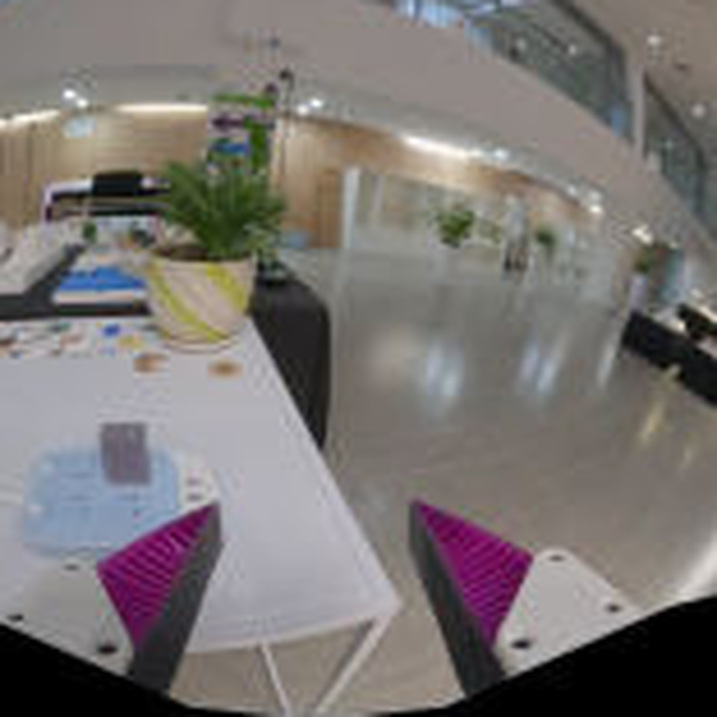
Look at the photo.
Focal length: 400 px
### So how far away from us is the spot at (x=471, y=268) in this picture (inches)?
Close to 274.3 in.

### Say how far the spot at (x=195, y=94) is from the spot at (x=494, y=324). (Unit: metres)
It comes to 4.113 m.

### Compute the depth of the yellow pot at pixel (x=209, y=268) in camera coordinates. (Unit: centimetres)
The camera is 51.1 cm from the yellow pot at pixel (x=209, y=268).

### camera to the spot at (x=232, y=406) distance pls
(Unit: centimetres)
Depth: 47.7 cm.

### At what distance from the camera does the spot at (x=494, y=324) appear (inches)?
That's 156.9 in.

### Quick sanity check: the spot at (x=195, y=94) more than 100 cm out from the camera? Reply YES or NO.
YES.

